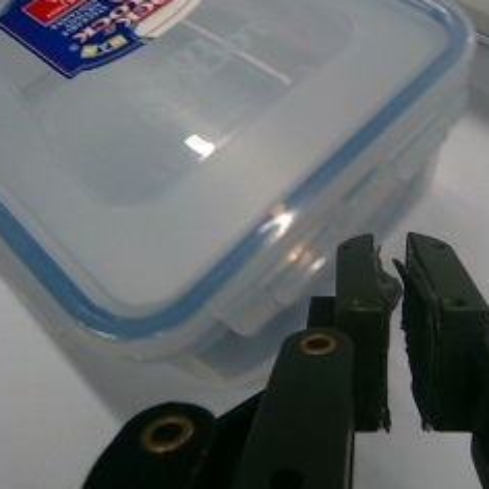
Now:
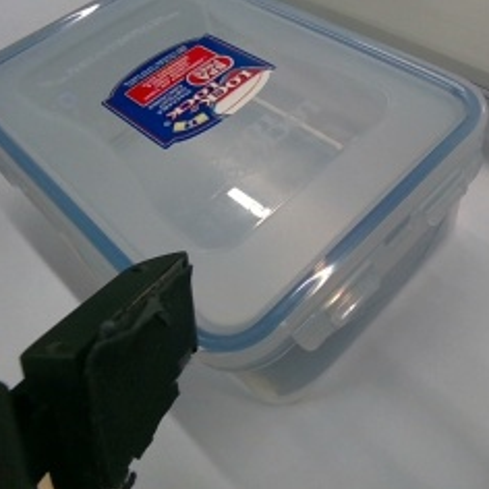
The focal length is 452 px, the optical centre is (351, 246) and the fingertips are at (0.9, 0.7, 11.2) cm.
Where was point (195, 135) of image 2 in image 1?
[109, 63]
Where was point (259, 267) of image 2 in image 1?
[185, 230]
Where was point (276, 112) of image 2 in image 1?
[211, 38]
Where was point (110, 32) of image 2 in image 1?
out of view
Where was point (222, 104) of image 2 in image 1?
[145, 25]
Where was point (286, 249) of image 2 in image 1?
[219, 208]
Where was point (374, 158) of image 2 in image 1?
[332, 95]
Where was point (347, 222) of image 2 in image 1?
[297, 174]
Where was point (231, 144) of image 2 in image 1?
[153, 74]
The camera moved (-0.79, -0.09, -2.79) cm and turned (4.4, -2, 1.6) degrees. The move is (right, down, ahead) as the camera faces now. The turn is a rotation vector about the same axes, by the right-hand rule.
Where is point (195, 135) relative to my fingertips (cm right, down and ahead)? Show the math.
Match in image 1: (109, 63)
Lens distortion: small
With the camera's turn undone = (109, 63) rotated by (-4.4, 2, -1.6) degrees = (131, 111)
Disparity in x = 131 - 195 = -64 px
Pixels from centre = 131 - 351 = -220 px
Depth = (focal length · move right - pixels from centre · move ahead) / disparity = (452 · (-0.79) - (-220) · (-2.79)) / (-64) = (-357.08 - 613.8) / (-64) = -970.88 / (-64) = 15.2 cm
Right of the camera = (x - centre x) · depth / focal length = (195 - 351) · 15.2 / 452 = -5.2 cm
Down from the camera = (y - centre y) · depth / focal length = (135 - 246) · 15.2 / 452 = -3.7 cm
From the fingertips = (right, down, depth) - fingertips = (-5.2, -3.7, 15.2) - (0.9, 0.7, 11.2) = (-6.1, -4.4, 4.0) cm
Would closing now pinch that exact spot? no
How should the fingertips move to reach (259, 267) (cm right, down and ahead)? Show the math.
Match in image 1: (185, 230)
Lens distortion: small
With the camera's turn undone = (185, 230) rotated by (-4.4, 2, -1.6) degrees = (203, 269)
Disparity in x = 203 - 259 = -56 px
Pixels from centre = 203 - 351 = -148 px
Depth = (focal length · move right - pixels from centre · move ahead) / disparity = (452 · (-0.79) - (-148) · (-2.79)) / (-56) = (-357.08 - 412.92) / (-56) = -770 / (-56) = 13.8 cm
Right of the camera = (x - centre x) · depth / focal length = (259 - 351) · 13.8 / 452 = -2.8 cm
Down from the camera = (y - centre y) · depth / focal length = (267 - 246) · 13.8 / 452 = 0.6 cm
From the fingertips = (right, down, depth) - fingertips = (-2.8, 0.6, 13.8) - (0.9, 0.7, 11.2) = (-3.7, -0.1, 2.6) cm
Would closing now pinch that exact spot? no
